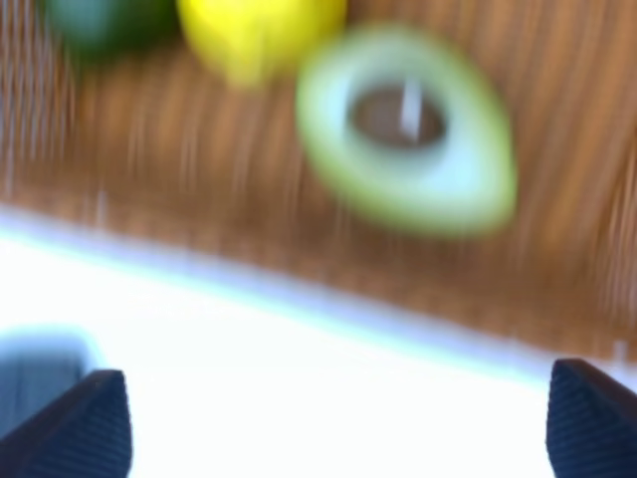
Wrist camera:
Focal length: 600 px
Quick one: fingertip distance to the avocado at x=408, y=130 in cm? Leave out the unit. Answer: 15.0
